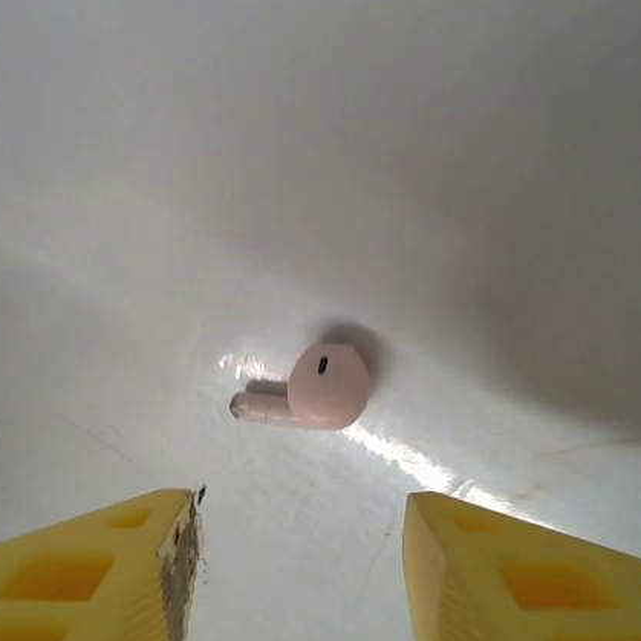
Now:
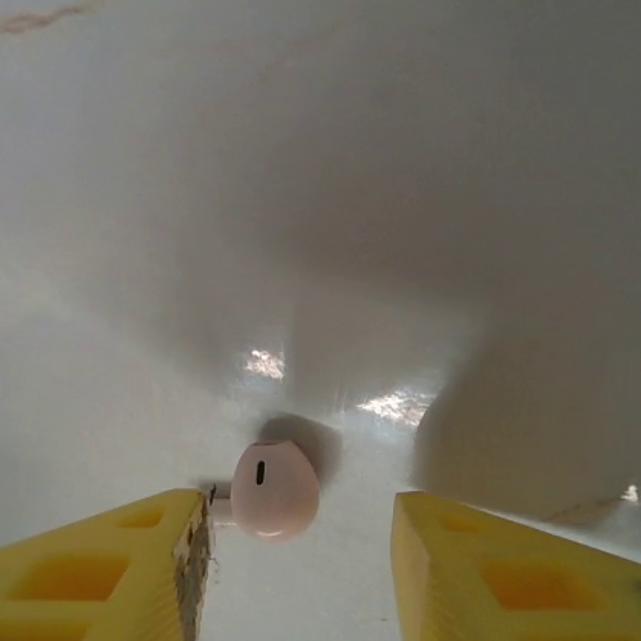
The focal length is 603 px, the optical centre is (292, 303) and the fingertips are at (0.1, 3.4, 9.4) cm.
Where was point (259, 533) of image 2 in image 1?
[314, 417]
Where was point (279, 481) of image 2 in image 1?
[336, 374]
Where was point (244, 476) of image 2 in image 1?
[305, 366]
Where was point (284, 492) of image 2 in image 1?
[339, 385]
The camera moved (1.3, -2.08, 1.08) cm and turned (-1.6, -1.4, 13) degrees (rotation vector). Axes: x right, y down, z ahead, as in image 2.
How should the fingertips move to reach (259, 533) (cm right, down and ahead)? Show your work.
In image 1: (314, 417)
Lens distortion: small
Without the rotation = (314, 417) rotated by (1.6, 1.4, -13) degrees = (352, 390)
Parallax in y = 390 - 533 = -143 px
Pixels from centre = 390 - 303 = 87 px
Depth = (focal length * move down - pixels from centre * move ahead) / parallax = (603 * (-2.08) - 87 * 1.08) / (-143) = (-1254.24 - 93.96) / (-143) = -1348.2 / (-143) = 9.4 cm
Right of the camera = (x - centre x) * depth / focal length = (259 - 292) * 9.4 / 603 = -0.5 cm
Down from the camera = (y - centre y) * depth / focal length = (533 - 303) * 9.4 / 603 = 3.6 cm
From the fingertips = (right, down, depth) - fingertips = (-0.5, 3.6, 9.4) - (0.1, 3.4, 9.4) = (-0.6, 0.2, 0.0) cm
If I closed now, would that point be between the fingertips? yes
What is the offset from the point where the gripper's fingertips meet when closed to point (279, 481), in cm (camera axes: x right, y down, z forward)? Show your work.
In image 1: (336, 374)
Lens distortion: small
Without the rotation = (336, 374) rotated by (1.6, 1.4, -13) degrees = (364, 344)
Parallax in y = 344 - 481 = -137 px
Pixels from centre = 344 - 303 = 41 px
Depth = (focal length * move down - pixels from centre * move ahead) / parallax = (603 * (-2.08) - 41 * 1.08) / (-137) = (-1254.24 - 44.28) / (-137) = -1298.52 / (-137) = 9.5 cm
Right of the camera = (x - centre x) * depth / focal length = (279 - 292) * 9.5 / 603 = -0.2 cm
Down from the camera = (y - centre y) * depth / focal length = (481 - 303) * 9.5 / 603 = 2.8 cm
From the fingertips = (right, down, depth) - fingertips = (-0.2, 2.8, 9.5) - (0.1, 3.4, 9.4) = (-0.3, -0.6, 0.1) cm
If I closed now, would that point be between the fingertips? yes
